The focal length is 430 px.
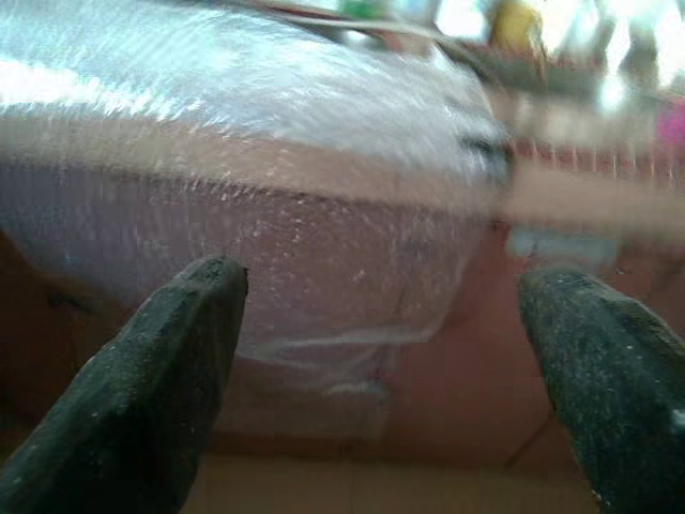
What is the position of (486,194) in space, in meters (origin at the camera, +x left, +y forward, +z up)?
(-0.139, 0.406, 0.053)

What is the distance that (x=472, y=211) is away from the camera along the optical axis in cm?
41.0

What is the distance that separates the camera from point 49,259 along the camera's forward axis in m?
0.462

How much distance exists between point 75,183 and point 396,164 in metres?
0.288

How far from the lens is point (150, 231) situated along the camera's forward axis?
0.429m

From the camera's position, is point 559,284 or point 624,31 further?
point 624,31

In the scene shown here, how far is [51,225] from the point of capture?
42.4 centimetres

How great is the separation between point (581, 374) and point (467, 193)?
337 mm

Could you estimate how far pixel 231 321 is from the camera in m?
0.091

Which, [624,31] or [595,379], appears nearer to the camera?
[595,379]

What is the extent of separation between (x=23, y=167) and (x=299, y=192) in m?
0.240

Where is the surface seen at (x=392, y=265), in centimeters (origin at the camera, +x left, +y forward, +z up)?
(-5.5, 45.3, -1.6)

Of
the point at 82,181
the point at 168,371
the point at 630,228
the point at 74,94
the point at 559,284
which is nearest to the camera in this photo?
the point at 168,371

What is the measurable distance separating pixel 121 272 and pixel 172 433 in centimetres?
46.3

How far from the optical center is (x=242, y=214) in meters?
0.411

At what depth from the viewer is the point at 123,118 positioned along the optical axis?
34.0 cm

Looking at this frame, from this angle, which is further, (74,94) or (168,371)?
(74,94)

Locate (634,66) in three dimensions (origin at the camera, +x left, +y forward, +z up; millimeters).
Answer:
(-574, 826, 355)

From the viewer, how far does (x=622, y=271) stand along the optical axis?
580mm

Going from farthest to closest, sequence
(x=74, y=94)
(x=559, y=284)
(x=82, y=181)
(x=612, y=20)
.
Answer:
1. (x=612, y=20)
2. (x=82, y=181)
3. (x=74, y=94)
4. (x=559, y=284)

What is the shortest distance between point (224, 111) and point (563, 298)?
0.324 metres

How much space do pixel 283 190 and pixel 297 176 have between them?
0.020 m

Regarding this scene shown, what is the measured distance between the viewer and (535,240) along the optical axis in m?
0.534
